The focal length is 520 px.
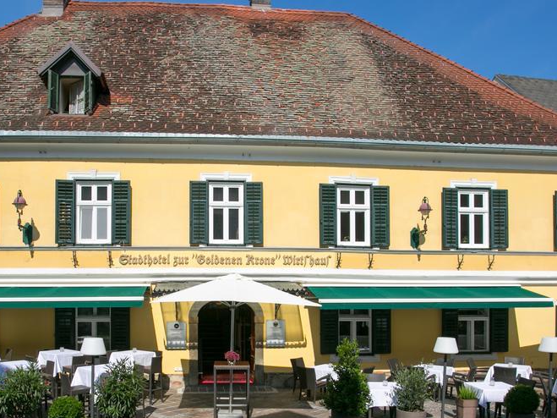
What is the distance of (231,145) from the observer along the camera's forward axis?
43.6 feet

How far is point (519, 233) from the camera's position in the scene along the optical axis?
14.7m

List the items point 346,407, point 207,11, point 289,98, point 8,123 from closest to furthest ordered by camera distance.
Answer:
point 346,407 → point 8,123 → point 289,98 → point 207,11

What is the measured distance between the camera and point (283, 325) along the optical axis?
13.3 meters

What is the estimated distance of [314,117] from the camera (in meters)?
14.4

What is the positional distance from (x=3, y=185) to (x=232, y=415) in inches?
313

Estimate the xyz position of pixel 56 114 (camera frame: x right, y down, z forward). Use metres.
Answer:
(-5.77, -2.44, 13.21)

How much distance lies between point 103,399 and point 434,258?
9.40m

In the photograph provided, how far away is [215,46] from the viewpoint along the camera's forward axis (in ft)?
54.4

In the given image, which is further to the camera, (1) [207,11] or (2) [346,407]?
(1) [207,11]

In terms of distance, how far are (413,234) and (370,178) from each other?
1846 mm

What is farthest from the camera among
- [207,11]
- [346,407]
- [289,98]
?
[207,11]

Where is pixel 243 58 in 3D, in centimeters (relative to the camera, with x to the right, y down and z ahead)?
(-113, -459, 1625)

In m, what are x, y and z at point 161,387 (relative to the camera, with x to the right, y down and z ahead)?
(-2.76, 4.22, 11.89)

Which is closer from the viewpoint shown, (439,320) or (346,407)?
(346,407)

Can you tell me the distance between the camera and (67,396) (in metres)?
8.74

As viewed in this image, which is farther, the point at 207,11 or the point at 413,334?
the point at 207,11

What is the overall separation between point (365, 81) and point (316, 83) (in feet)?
5.09

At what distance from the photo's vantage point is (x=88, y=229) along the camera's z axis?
12.8 meters

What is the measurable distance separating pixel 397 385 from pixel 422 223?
6012 mm

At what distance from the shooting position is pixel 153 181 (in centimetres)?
1305

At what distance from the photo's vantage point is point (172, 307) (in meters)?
13.0

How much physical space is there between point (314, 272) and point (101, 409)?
22.0 feet
